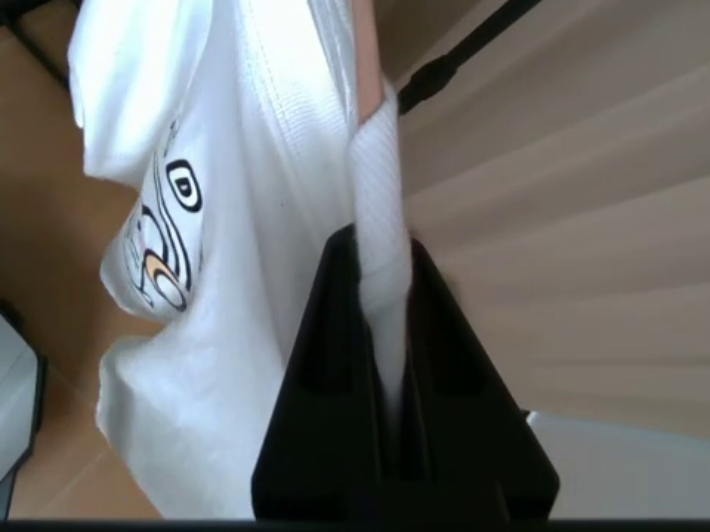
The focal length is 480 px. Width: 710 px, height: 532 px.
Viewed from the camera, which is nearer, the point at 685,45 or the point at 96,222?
the point at 685,45

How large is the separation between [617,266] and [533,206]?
18.2 cm

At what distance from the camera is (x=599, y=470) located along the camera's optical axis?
1.157 m

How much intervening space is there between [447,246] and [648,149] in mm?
513

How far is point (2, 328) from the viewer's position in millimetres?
751

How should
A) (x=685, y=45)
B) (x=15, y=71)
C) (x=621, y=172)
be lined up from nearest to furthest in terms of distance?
(x=685, y=45), (x=621, y=172), (x=15, y=71)

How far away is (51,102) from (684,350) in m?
1.400

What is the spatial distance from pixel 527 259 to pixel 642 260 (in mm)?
222

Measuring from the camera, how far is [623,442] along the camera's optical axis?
1.164m

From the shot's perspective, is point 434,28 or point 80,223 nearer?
point 434,28

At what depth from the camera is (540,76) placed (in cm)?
72.5

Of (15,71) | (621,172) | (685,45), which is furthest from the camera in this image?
(15,71)

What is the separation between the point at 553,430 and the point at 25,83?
1.564 metres

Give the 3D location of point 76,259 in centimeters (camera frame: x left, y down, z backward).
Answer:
(60.5, -1.4, -100.6)

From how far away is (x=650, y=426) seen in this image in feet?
3.670

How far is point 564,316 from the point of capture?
41.52 inches

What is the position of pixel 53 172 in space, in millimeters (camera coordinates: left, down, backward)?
(659, -205, -1011)

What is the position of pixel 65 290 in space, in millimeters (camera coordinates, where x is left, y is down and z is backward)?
(617, 52, -988)

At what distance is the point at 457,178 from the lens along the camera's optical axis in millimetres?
977

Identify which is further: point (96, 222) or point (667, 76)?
point (96, 222)

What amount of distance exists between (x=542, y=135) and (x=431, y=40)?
0.796 ft

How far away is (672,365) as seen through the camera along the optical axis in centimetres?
94.5

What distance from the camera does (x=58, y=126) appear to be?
1.030 metres
